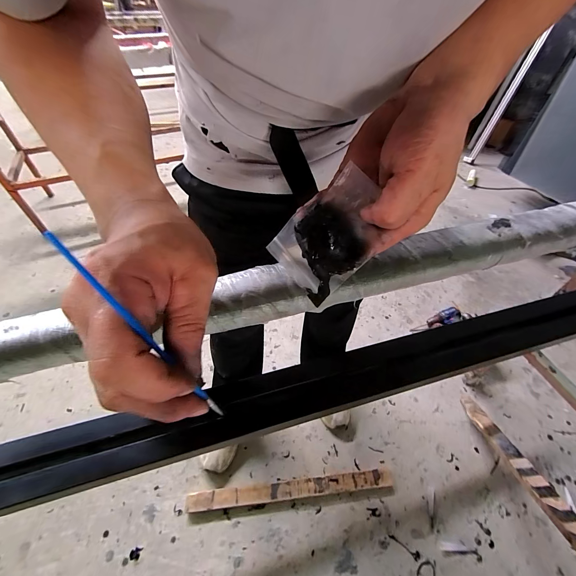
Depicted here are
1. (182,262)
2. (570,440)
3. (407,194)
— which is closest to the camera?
(182,262)

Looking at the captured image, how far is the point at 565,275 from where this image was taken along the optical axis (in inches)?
56.58

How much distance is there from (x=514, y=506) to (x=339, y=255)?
41.43 inches

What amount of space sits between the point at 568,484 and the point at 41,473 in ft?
4.16

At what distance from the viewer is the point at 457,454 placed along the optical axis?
2.881 feet

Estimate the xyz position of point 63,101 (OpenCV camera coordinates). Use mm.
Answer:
(-166, -138, 205)

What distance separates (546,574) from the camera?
699 millimetres

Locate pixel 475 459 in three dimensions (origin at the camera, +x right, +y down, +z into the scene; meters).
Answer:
(0.589, 0.539, 0.873)

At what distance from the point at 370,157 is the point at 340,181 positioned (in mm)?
28

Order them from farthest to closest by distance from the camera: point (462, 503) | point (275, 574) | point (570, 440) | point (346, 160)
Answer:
point (570, 440) → point (462, 503) → point (275, 574) → point (346, 160)

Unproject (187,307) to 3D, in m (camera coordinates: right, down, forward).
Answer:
(-0.059, 0.011, 0.165)

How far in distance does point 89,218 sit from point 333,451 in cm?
189.6

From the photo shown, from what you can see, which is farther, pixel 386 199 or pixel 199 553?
pixel 199 553

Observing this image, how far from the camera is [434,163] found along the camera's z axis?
18.0 cm

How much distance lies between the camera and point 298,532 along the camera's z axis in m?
0.75

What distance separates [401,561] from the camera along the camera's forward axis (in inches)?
28.21

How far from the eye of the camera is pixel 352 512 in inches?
30.93

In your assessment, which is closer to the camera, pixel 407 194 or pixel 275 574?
pixel 407 194

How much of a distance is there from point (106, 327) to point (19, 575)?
3.673 ft

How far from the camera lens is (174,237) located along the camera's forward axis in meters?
0.16

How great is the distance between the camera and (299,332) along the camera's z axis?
1.16m

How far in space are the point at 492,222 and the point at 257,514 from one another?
2.952 ft
